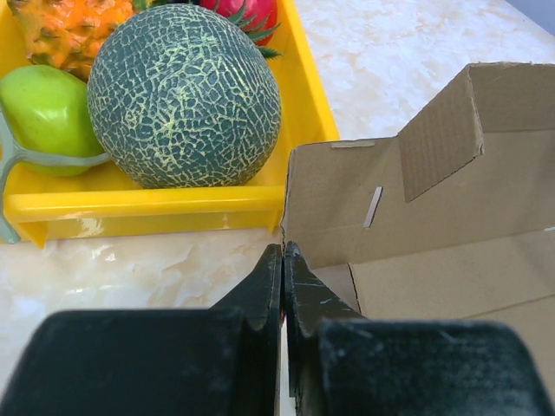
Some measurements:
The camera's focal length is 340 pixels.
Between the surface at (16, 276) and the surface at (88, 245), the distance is 0.044 metres.
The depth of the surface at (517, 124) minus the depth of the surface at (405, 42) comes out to -0.269 metres.
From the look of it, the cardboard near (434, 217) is 0.226 metres from the camera.
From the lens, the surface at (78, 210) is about 0.179 metres away.
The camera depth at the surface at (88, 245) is 0.231 metres.
